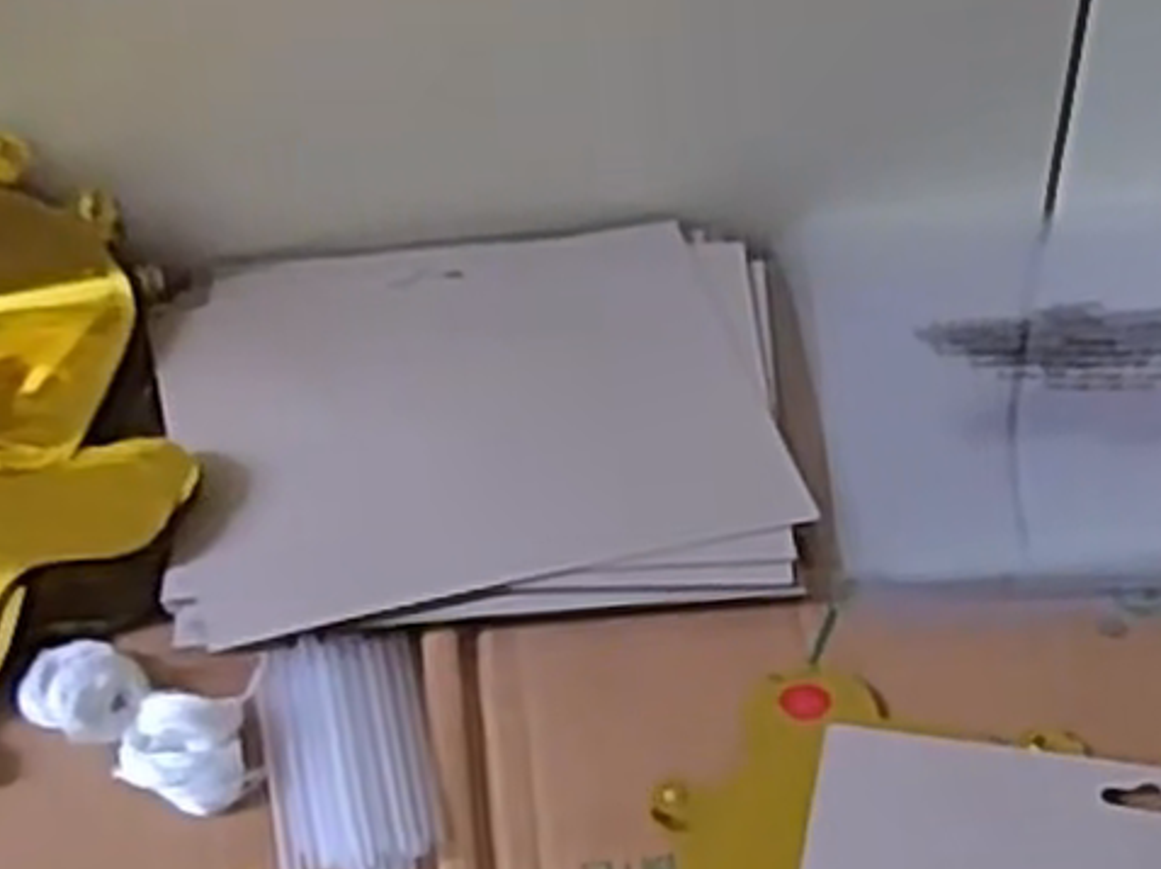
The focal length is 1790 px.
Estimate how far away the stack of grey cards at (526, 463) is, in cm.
59.5
